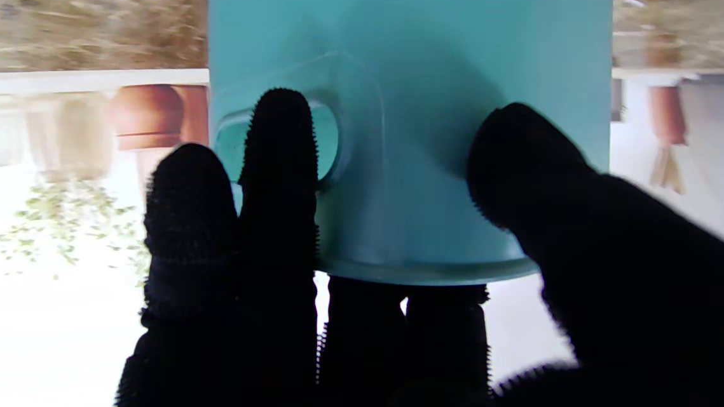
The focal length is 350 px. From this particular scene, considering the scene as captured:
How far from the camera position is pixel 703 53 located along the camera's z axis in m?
0.440

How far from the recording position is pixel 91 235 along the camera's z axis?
1.282 feet

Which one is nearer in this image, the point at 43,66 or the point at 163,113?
the point at 43,66

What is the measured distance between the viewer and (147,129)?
1.290ft

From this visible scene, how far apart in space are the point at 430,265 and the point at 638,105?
690mm

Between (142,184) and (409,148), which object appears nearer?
(409,148)

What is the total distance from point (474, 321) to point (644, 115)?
0.688 metres

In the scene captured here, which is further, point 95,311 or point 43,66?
point 95,311

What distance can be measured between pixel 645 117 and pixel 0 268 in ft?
3.076

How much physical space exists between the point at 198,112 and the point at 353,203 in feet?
1.236

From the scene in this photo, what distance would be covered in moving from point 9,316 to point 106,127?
238 mm

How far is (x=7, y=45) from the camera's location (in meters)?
0.270

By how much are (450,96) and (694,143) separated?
29.96 inches

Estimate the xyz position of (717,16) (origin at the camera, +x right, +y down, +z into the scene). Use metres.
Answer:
(0.342, -0.180, 0.338)

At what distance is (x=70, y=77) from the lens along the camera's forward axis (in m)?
0.340

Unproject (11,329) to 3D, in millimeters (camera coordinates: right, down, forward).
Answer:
(-393, 141, 369)

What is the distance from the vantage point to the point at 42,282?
378 mm

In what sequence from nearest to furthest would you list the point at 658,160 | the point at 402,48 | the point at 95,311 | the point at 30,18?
the point at 402,48 < the point at 30,18 < the point at 95,311 < the point at 658,160

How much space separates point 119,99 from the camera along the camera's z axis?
38.4 centimetres

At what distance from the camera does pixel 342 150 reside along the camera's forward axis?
10.9 centimetres

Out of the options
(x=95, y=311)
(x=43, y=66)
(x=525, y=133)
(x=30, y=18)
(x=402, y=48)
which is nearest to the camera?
(x=525, y=133)

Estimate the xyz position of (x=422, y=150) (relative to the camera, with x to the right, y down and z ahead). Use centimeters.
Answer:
(1.8, -1.6, 10.5)

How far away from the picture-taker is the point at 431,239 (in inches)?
4.03
